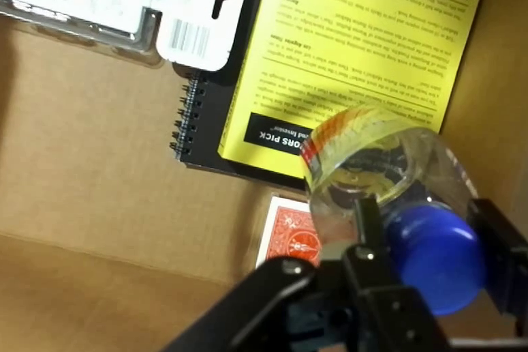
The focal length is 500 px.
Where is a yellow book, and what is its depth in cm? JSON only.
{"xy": [362, 29], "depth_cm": 32.6}
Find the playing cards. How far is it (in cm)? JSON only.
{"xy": [293, 233], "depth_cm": 36.5}
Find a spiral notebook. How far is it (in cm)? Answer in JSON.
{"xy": [207, 123], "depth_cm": 34.4}
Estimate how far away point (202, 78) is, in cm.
34.1
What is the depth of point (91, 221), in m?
0.35
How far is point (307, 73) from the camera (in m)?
0.32
